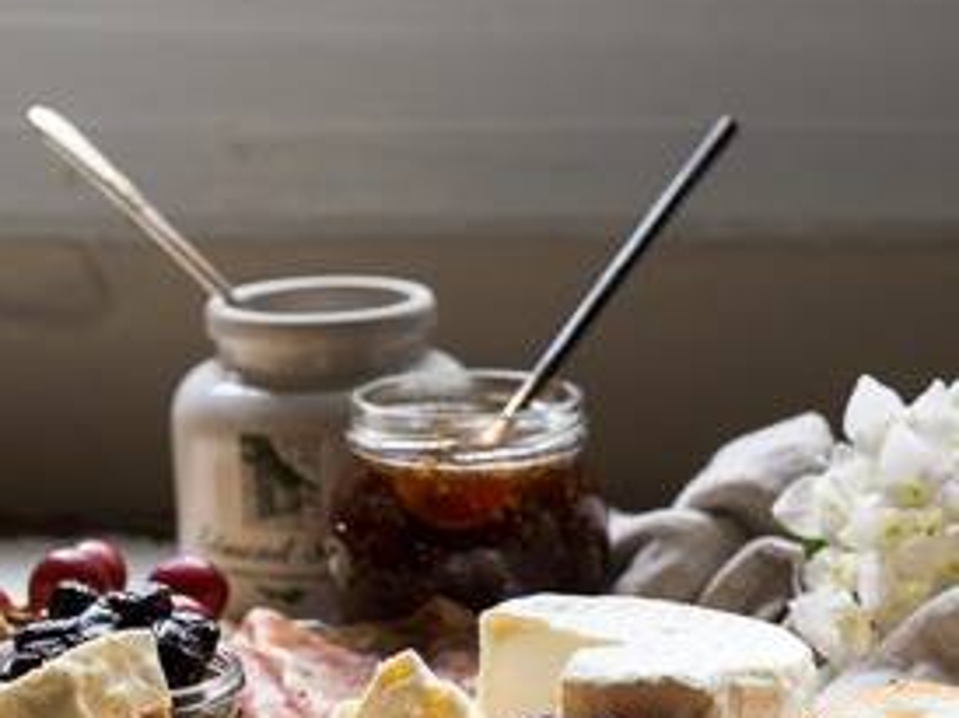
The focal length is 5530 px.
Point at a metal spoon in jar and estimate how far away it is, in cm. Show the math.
Position in the image: (614, 274)
Endpoints: (488, 443), (733, 117)
Size in pixels = √((733 - 488)² + (443 - 117)²) = 408 px
Physical size ≈ 12.7 cm
Distance from the camera = focal length × physical size / size in pixels = 5530 × 12.7 / 408 = 172.1 cm
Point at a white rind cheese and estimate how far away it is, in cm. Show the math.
Position in the image: (649, 670)
Endpoints: (481, 646), (813, 691)
Size in pixels = √((813 - 481)² + (691 - 646)²) = 335 px
Physical size ≈ 9.0 cm
Distance from the camera = focal length × physical size / size in pixels = 5530 × 9.0 / 335 = 148.6 cm
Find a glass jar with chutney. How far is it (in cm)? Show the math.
Position in the image: (463, 499)
Endpoints: (330, 520), (589, 478)
Size in pixels = √((589 - 330)² + (520 - 478)²) = 262 px
Physical size ≈ 8.1 cm
Distance from the camera = focal length × physical size / size in pixels = 5530 × 8.1 / 262 = 171.0 cm
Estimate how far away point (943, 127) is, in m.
1.946
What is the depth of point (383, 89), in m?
1.971
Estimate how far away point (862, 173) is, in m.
1.956
